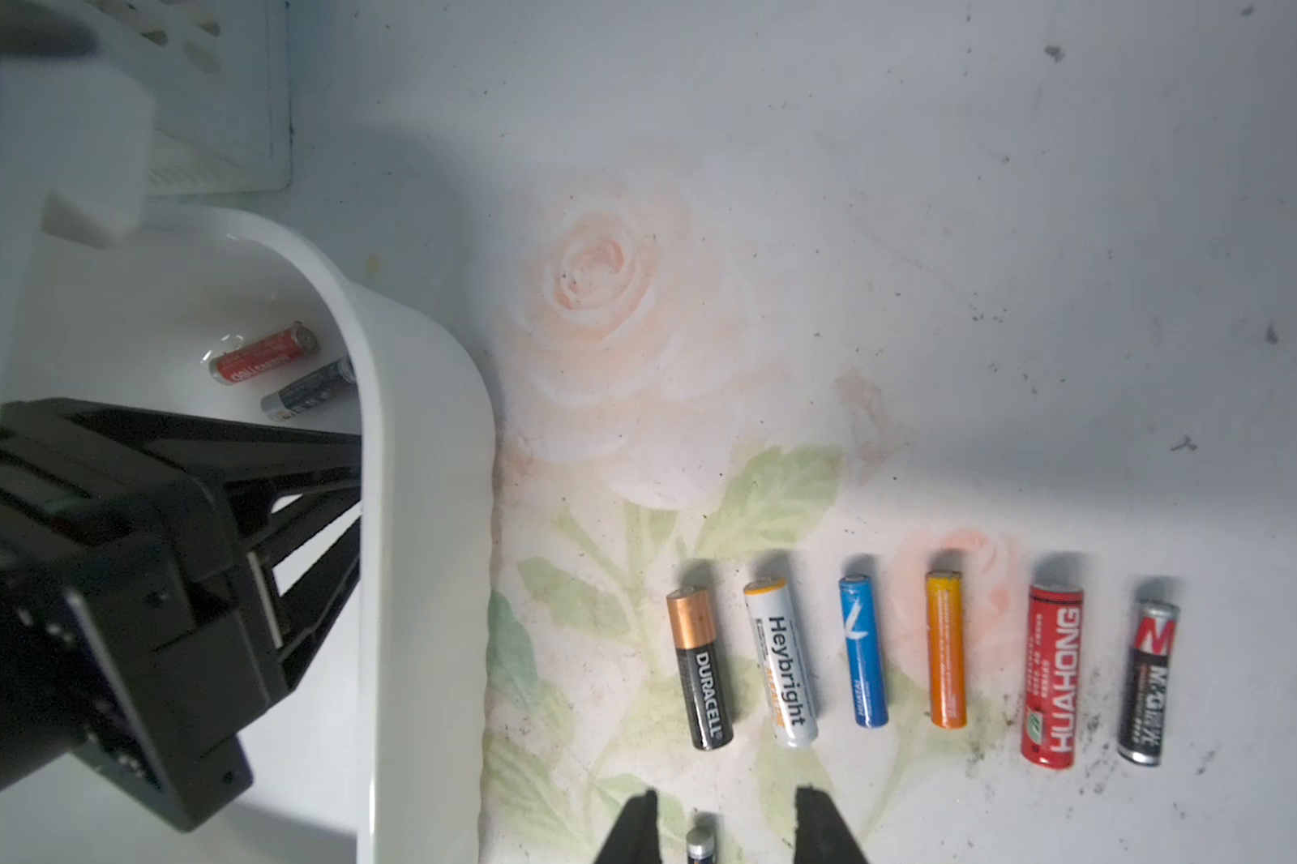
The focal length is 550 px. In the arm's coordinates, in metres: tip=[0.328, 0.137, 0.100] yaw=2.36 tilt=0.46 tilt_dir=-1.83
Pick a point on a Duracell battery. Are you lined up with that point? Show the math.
Duracell battery: at (692, 622)
Where the gripper would land: (770, 659)
Offset right in the picture ≈ -0.025 m
Offset up in the picture ≈ 0.009 m
Picture right, in the arm's axes = (cos(yaw), sin(yaw)) = (cos(2.36), sin(2.36)) = (-0.710, 0.704)
Picture up, in the arm's axes = (-sin(yaw), cos(yaw)) = (-0.704, -0.710)
Move = offset right * picture right + offset up * picture up = -0.025 * (-0.710, 0.704) + 0.009 * (-0.704, -0.710) = (0.011, -0.024) m
Target = tip + move = (0.328, 0.137) + (0.011, -0.024) = (0.339, 0.113) m
Length of the move = sqrt(0.011^2 + (-0.024)^2) = 0.026 m
Lined up (within 0.02 m)? 0.026 >= 0.02, so no
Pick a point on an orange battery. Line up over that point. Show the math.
Orange battery: at (946, 613)
Where the gripper would land: (770, 659)
Offset right in the picture ≈ 0.050 m
Offset up in the picture ≈ 0.016 m
Picture right, in the arm's axes = (cos(yaw), sin(yaw)) = (cos(2.36), sin(2.36)) = (-0.710, 0.704)
Picture up, in the arm's axes = (-sin(yaw), cos(yaw)) = (-0.704, -0.710)
Move = offset right * picture right + offset up * picture up = 0.050 * (-0.710, 0.704) + 0.016 * (-0.704, -0.710) = (-0.047, 0.024) m
Target = tip + move = (0.328, 0.137) + (-0.047, 0.024) = (0.281, 0.161) m
Length of the move = sqrt((-0.047)^2 + 0.024^2) = 0.053 m
Lined up to begin with (within 0.02 m)? 0.053 >= 0.02, so no
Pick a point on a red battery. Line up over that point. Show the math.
Red battery: at (287, 346)
Where the gripper would land: (770, 659)
Offset right in the picture ≈ -0.179 m
Offset up in the picture ≈ 0.095 m
Picture right, in the arm's axes = (cos(yaw), sin(yaw)) = (cos(2.36), sin(2.36)) = (-0.710, 0.704)
Picture up, in the arm's axes = (-sin(yaw), cos(yaw)) = (-0.704, -0.710)
Move = offset right * picture right + offset up * picture up = -0.179 * (-0.710, 0.704) + 0.095 * (-0.704, -0.710) = (0.060, -0.193) m
Target = tip + move = (0.328, 0.137) + (0.060, -0.193) = (0.388, -0.056) m
Length of the move = sqrt(0.060^2 + (-0.193)^2) = 0.202 m
Lined up to begin with (within 0.02 m)? 0.202 >= 0.02, so no
